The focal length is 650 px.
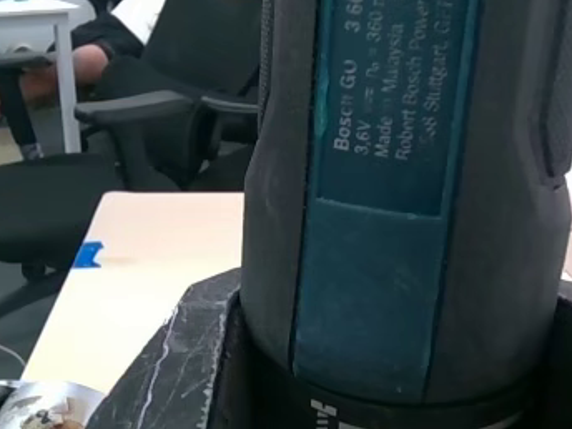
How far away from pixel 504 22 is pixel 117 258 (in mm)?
482

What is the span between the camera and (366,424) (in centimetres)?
6.9

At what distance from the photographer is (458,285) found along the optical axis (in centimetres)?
6.2

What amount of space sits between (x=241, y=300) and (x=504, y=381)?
0.031 metres

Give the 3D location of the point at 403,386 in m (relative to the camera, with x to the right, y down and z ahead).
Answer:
(0.012, 0.018, 0.066)

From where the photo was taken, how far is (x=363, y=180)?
62mm

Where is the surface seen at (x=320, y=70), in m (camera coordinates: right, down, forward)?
(0.003, -0.013, 0.061)

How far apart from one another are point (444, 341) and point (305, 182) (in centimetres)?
2.1

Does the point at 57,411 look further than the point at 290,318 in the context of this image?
Yes

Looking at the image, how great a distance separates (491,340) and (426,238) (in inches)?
0.53

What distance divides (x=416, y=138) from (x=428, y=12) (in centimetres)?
1.1

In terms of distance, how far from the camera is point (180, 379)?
2.52 inches

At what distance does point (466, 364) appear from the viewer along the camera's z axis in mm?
65

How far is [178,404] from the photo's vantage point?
6.1 centimetres

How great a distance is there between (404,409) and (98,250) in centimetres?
48.8

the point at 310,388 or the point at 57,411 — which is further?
the point at 57,411

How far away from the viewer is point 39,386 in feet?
0.813

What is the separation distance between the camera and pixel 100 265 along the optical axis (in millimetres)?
505

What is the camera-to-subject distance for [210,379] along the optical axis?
0.063m

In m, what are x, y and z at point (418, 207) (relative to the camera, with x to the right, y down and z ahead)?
(0.012, -0.001, 0.061)
